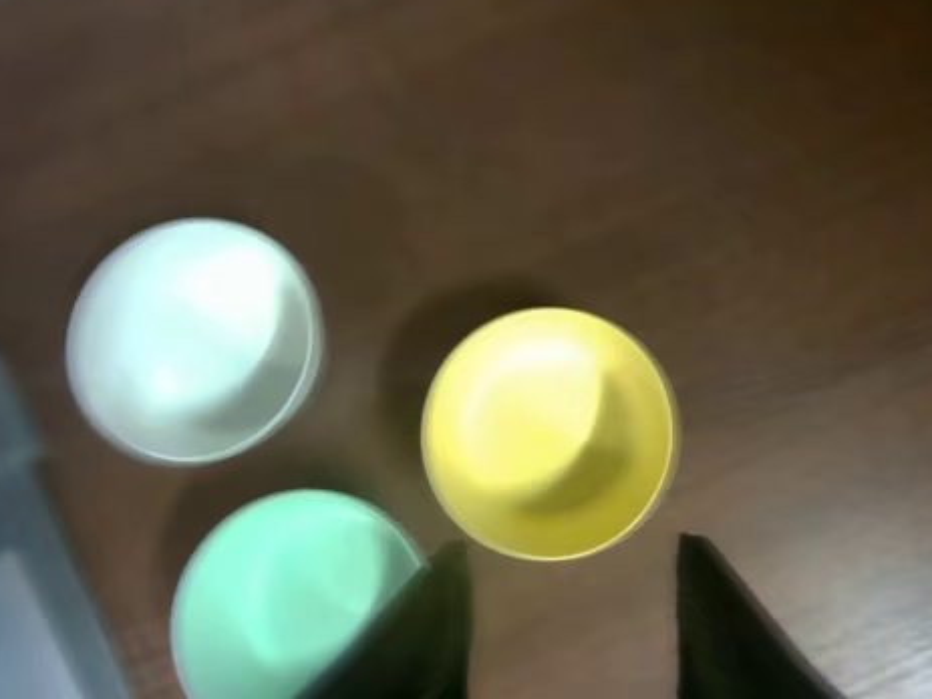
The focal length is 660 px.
Input: Compute the lateral displacement of the cup at (306,558) from the center of the fingertips. Report lengths in millimeters. Use a full sentence.
Output: Compared with the fingertips, the cup at (306,558) sits off to the side by 134 mm left.
Input: How far is it from the fingertips to the yellow bowl at (548,424) (millimeters)? Use a full sentence.
Output: The yellow bowl at (548,424) sits 265 mm from the gripper's fingertips.
Input: From the wrist camera, does the white bowl at (194,329) show up left or right of the gripper? Use a full sentence.
Output: To center on the white bowl at (194,329), the arm must translate left.
Input: Along the approach direction, how far must the gripper still advance to reach the cup at (306,558) (millimeters)? Use a full sentence.
Output: Moving straight along its axis, the tool tip reaches the level of the cup at (306,558) after 191 mm.
